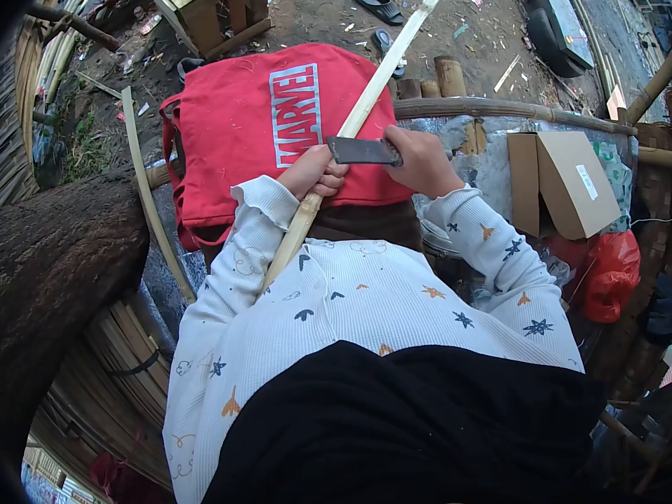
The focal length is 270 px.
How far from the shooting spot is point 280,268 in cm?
36.9

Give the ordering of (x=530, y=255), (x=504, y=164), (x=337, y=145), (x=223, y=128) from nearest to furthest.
(x=337, y=145)
(x=530, y=255)
(x=223, y=128)
(x=504, y=164)

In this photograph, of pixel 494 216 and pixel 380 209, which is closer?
pixel 494 216

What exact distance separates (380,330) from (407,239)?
8.83 inches

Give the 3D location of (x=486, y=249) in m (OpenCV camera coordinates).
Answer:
(0.212, -0.003, 0.336)

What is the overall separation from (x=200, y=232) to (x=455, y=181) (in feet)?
1.294

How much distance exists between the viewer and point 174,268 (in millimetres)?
511

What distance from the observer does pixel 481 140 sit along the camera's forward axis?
523 millimetres

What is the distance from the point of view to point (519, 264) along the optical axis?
1.022 ft

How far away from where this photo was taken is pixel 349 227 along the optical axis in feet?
1.285

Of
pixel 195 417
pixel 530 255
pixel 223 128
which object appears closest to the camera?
pixel 195 417

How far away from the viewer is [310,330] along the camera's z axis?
225 millimetres

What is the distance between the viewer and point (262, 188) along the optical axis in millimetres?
339

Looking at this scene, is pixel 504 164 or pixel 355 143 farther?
pixel 504 164

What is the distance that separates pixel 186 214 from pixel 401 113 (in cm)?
43.9

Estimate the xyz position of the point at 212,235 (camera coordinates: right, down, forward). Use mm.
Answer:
(-199, -26, 398)

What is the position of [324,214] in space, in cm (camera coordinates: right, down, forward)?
(-1.8, -5.6, 39.6)

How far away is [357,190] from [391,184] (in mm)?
56

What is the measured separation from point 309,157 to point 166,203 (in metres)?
0.344

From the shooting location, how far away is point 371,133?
1.243 ft

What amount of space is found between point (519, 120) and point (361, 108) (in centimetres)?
47.2

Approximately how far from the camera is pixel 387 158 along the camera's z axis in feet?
0.992

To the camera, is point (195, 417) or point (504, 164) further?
point (504, 164)
